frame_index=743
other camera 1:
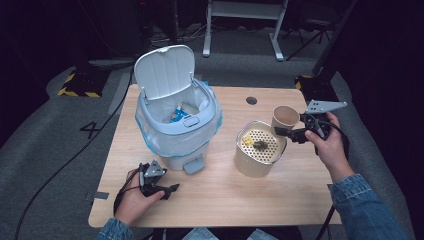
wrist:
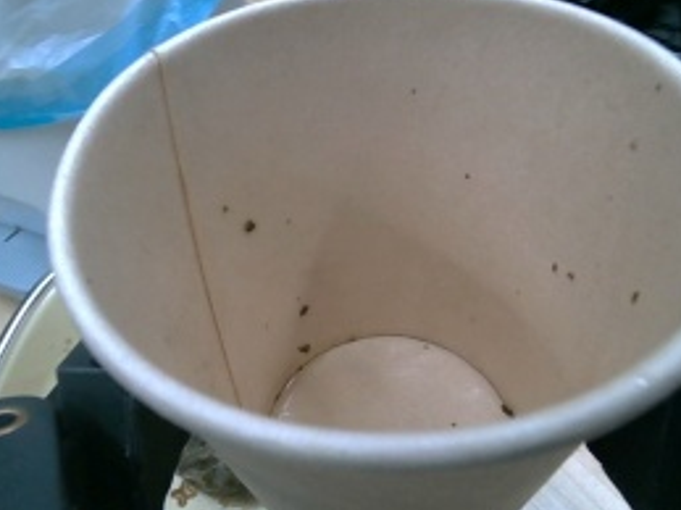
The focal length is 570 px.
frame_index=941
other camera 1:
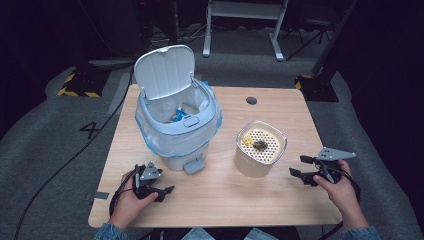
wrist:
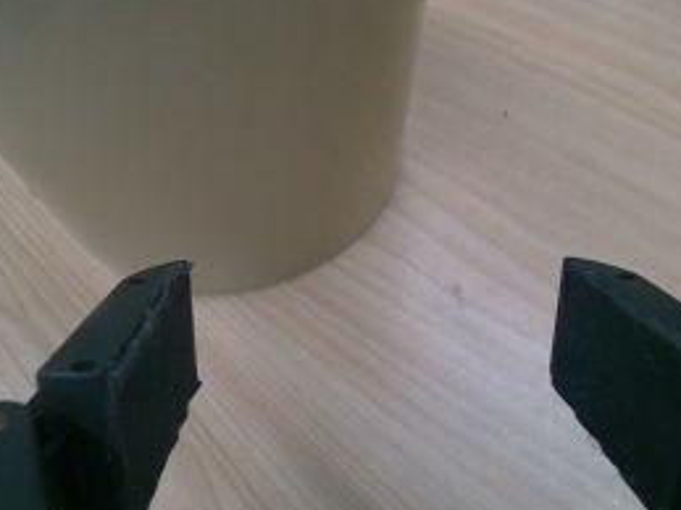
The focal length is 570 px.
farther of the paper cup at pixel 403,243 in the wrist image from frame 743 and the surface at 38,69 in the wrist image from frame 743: the surface at 38,69 in the wrist image from frame 743
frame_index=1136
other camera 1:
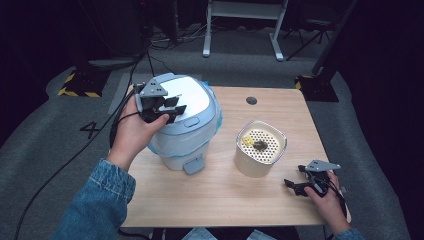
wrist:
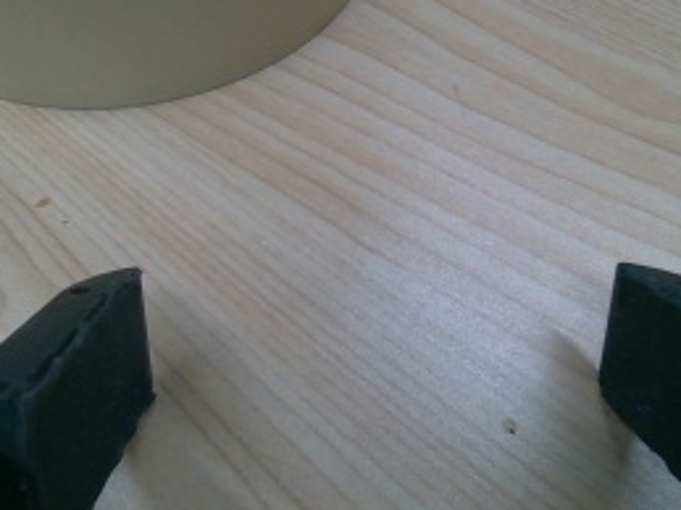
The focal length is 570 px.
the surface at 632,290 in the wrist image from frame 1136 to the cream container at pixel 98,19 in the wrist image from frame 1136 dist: 105 mm
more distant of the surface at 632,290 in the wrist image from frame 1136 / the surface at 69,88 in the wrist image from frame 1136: the surface at 69,88 in the wrist image from frame 1136
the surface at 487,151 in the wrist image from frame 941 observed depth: 222 mm
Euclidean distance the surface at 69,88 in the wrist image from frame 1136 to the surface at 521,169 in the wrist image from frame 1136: 100 mm
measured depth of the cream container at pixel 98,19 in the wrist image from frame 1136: 109 mm
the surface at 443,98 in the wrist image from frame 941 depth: 239 mm
